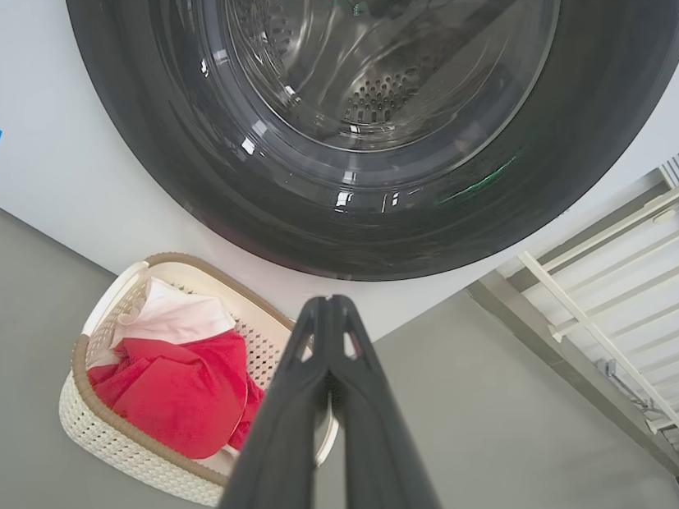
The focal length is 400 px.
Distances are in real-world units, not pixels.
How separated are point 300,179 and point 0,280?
37.6 centimetres

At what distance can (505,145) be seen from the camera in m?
0.372

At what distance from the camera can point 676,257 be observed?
1461 millimetres

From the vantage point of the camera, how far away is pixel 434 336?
1.148 meters

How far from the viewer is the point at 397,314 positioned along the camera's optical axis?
0.556 m

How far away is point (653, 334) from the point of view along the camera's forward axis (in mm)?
1675

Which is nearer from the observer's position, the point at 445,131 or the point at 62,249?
the point at 445,131

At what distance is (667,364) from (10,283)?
7.482 ft

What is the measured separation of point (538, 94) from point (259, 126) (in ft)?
0.857

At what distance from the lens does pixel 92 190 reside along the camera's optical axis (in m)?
0.450

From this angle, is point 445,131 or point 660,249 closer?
point 445,131

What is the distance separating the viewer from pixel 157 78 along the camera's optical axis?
1.096ft

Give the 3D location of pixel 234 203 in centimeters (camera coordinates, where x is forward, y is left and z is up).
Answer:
(40.7, 10.8, 5.2)

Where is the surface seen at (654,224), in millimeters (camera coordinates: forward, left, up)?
(1416, -1118, 106)

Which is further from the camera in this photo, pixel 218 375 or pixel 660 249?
pixel 660 249

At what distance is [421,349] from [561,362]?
0.964m

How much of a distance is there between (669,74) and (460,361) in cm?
97.9

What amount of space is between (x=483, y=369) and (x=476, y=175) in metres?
1.010

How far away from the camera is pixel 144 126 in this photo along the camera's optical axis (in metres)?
0.358

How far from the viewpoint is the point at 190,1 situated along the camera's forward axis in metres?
0.321

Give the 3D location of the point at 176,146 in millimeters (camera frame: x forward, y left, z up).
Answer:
(371, 155, 102)

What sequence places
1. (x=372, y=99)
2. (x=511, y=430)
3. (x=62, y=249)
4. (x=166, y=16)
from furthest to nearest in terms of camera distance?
(x=511, y=430), (x=62, y=249), (x=372, y=99), (x=166, y=16)

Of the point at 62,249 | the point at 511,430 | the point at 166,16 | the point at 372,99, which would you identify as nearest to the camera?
the point at 166,16
